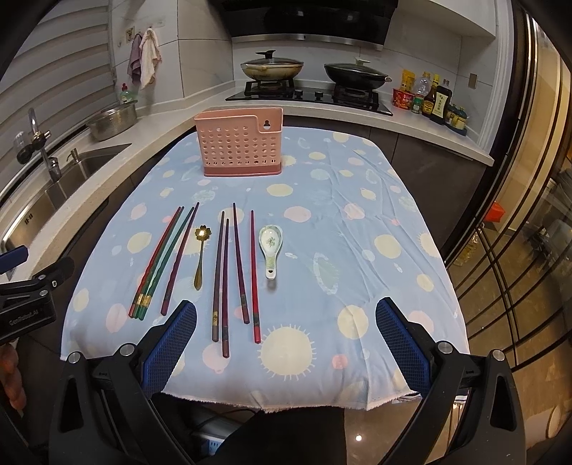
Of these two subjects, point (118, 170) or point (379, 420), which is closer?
point (118, 170)

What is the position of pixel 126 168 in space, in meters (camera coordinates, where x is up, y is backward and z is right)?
(0.195, -0.459, -0.434)

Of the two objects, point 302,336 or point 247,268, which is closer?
point 302,336

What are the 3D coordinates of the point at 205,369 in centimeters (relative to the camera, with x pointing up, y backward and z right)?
(-15.2, -21.7, -9.7)

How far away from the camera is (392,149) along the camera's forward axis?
0.804m

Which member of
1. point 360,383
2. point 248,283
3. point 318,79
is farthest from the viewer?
point 318,79

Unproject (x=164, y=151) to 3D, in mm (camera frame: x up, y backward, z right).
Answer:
(293, -606, -403)

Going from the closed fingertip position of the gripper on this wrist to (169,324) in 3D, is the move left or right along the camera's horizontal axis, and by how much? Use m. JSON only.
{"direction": "left", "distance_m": 0.053}

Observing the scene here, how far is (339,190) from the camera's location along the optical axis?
18.20 inches

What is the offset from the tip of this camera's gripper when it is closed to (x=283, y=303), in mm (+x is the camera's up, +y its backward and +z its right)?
(-46, -155, -6)

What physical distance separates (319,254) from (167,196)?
35.0 cm

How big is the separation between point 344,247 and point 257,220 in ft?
0.520

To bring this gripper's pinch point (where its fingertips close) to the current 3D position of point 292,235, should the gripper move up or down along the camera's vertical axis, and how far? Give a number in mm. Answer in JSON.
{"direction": "up", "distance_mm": 45}

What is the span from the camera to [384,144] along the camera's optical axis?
796mm

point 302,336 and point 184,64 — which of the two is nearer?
point 302,336

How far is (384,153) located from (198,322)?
0.910 m

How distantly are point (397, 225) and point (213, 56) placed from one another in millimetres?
1249

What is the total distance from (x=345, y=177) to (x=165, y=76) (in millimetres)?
938

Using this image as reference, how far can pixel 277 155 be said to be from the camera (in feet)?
1.536

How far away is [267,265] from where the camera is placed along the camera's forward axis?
31.7 centimetres

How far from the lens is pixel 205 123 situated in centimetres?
39.2

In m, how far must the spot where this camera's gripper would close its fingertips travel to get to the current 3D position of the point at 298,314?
0.156

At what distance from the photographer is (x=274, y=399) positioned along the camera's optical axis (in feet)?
0.684

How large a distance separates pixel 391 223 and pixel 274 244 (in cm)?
23.2

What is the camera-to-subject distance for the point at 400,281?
0.310 m

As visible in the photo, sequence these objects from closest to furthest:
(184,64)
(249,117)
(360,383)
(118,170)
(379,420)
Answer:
(360,383), (249,117), (118,170), (379,420), (184,64)

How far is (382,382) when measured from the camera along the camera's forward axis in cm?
21.2
